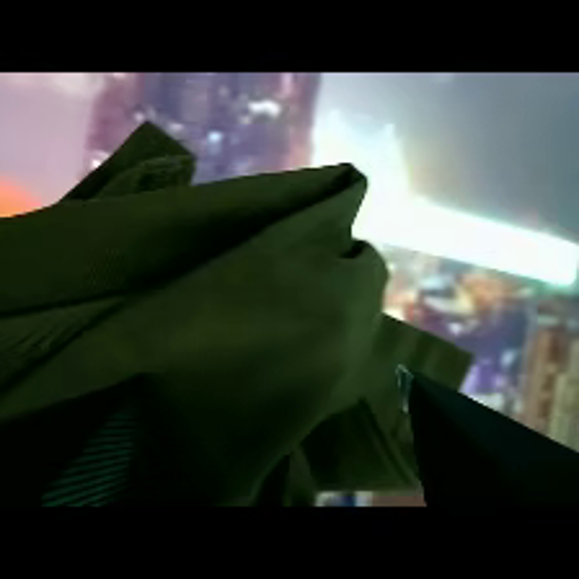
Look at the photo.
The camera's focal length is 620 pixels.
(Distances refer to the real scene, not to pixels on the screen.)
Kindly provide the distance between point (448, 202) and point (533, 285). 0.062 meters
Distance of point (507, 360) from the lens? 0.316 meters
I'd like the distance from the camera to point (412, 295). 0.308 meters
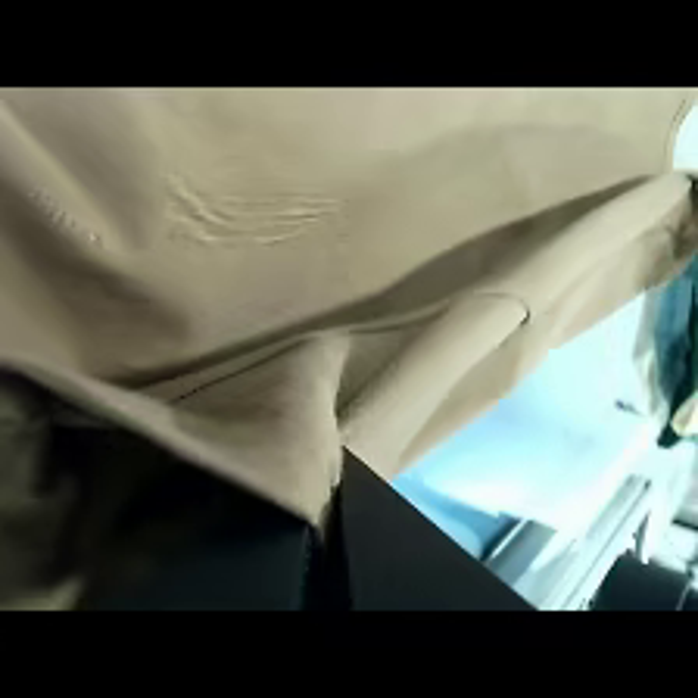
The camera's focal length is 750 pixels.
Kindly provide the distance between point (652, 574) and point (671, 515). 0.348 meters
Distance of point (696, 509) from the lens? 1.113 meters
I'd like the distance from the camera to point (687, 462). 1.007 meters
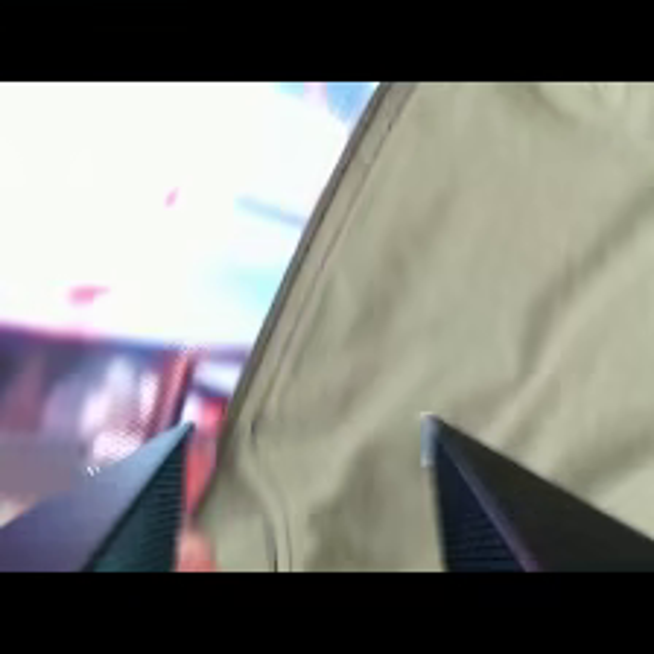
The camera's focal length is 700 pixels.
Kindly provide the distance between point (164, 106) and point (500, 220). 0.151 meters
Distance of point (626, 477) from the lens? 0.353 meters
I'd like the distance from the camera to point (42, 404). 0.216 meters
